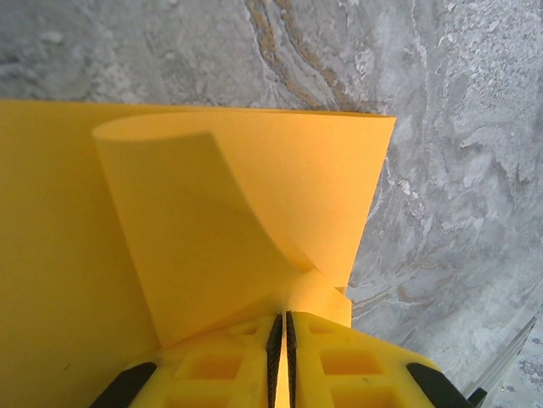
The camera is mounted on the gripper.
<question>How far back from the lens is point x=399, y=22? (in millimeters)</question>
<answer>Approximately 79 mm.</answer>
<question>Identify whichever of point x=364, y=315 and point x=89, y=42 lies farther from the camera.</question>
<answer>Point x=364, y=315.</answer>
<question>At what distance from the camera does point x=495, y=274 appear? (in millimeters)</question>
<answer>Approximately 243 mm.</answer>
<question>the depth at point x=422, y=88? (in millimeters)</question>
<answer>Approximately 95 mm.</answer>
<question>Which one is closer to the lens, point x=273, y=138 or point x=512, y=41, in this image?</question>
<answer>Point x=273, y=138.</answer>
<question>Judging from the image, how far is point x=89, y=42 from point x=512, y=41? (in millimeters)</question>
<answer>Approximately 139 mm.</answer>
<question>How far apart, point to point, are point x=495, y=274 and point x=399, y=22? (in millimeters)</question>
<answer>Approximately 232 mm.</answer>
